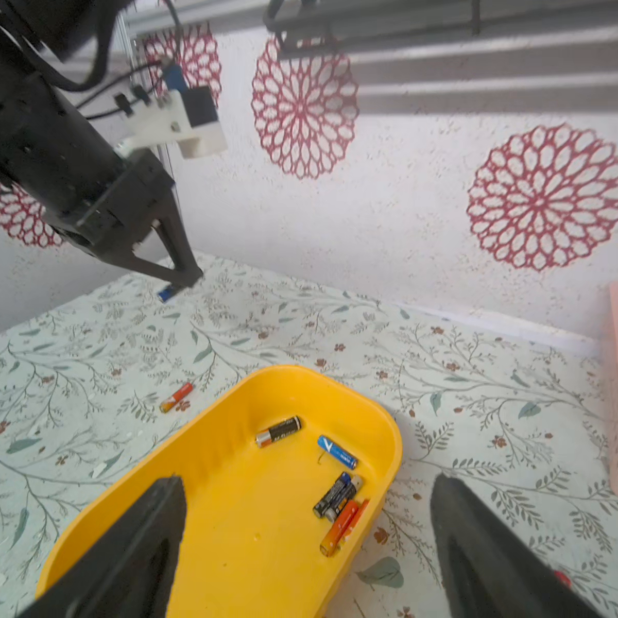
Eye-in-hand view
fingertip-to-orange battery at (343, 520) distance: 22.8 cm
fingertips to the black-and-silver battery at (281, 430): 27.9 cm
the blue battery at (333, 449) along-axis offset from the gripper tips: 18.3 cm
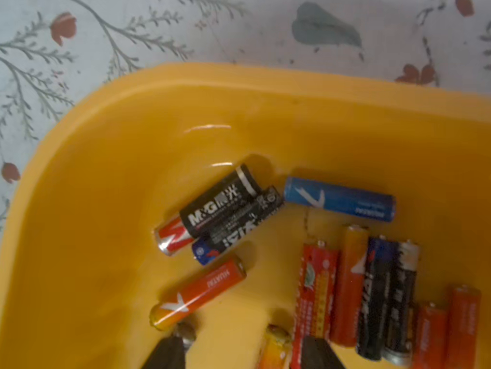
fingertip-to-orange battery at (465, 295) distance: 8.8 cm
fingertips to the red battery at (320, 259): 4.9 cm
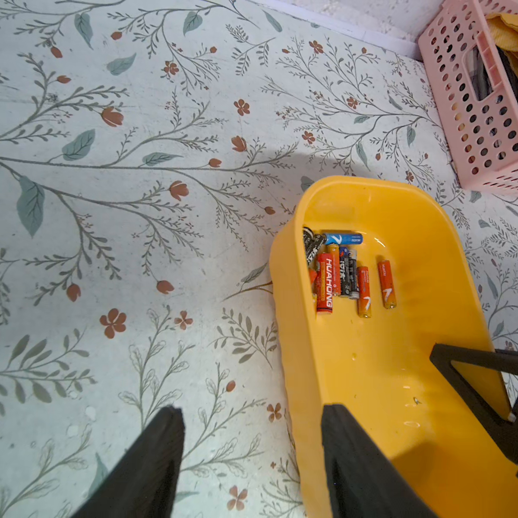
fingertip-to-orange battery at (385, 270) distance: 21.4 cm
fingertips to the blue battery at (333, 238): 18.6 cm
